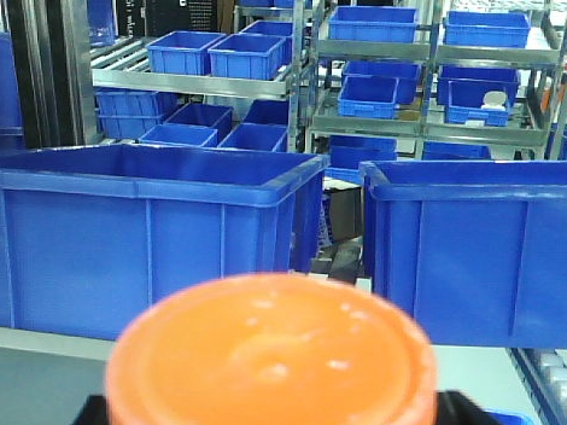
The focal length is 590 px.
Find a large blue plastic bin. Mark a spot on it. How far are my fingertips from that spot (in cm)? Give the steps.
Where the fingertips would meet: at (266, 418), depth ≈ 12.0 cm
Large blue plastic bin: at (522, 254), depth ≈ 60.0 cm
Ahead = object depth - fingertip depth = 60.0 - 12.0 = 48.0 cm
Right of the fingertips ≈ 25.8 cm
Down from the fingertips ≈ -4.6 cm
Distance = √(ahead² + right² + down²) = √(48.0² + 25.8² + (-4.6)²) = 54.7 cm
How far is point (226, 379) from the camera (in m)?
0.08
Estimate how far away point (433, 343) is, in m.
0.64
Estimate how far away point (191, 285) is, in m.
0.53
